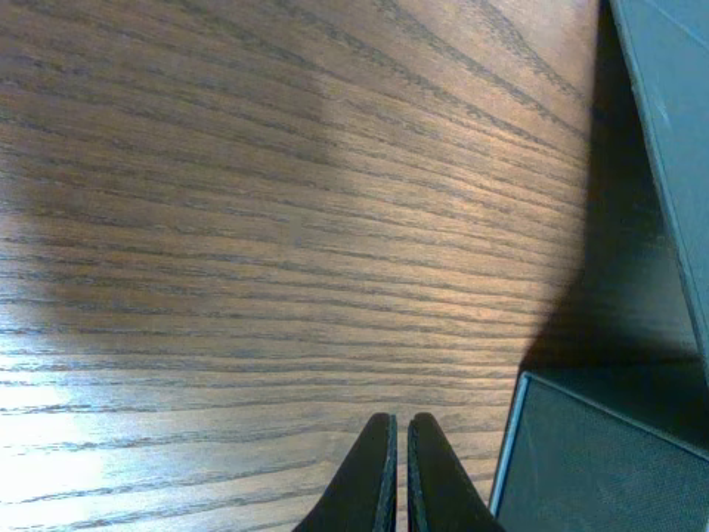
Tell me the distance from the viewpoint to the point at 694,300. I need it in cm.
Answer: 14.6cm.
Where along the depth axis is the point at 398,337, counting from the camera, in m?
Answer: 0.167m.
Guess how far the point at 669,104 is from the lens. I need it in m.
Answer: 0.176m.
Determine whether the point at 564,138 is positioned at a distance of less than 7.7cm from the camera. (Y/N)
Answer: N.
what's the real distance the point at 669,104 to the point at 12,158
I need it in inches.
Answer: 8.3in.
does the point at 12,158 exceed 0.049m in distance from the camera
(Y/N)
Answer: Y.
